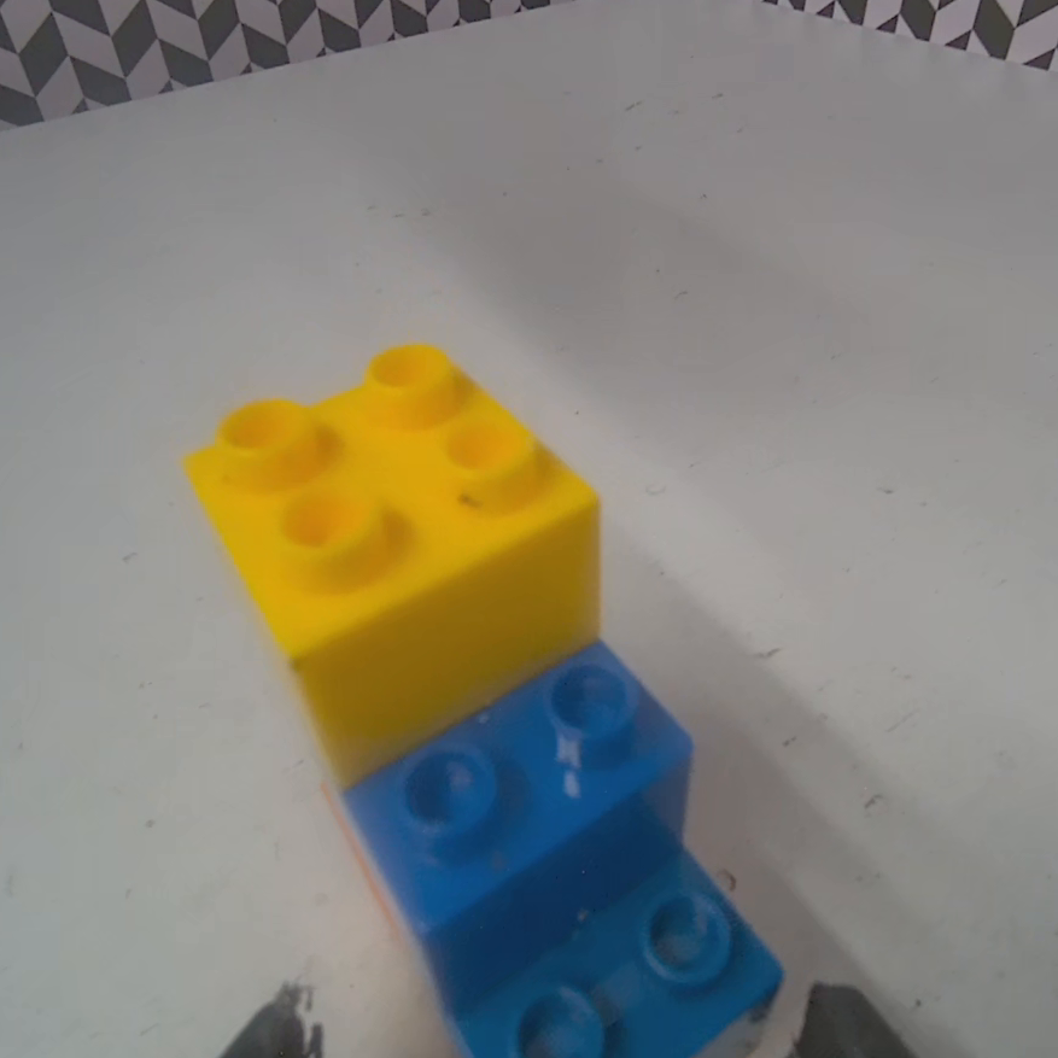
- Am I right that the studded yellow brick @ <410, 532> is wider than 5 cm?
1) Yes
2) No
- 2)
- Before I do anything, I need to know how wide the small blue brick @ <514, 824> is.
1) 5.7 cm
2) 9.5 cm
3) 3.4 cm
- 3)
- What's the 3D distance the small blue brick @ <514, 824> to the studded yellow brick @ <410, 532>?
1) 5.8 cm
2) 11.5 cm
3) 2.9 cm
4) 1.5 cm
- 3)
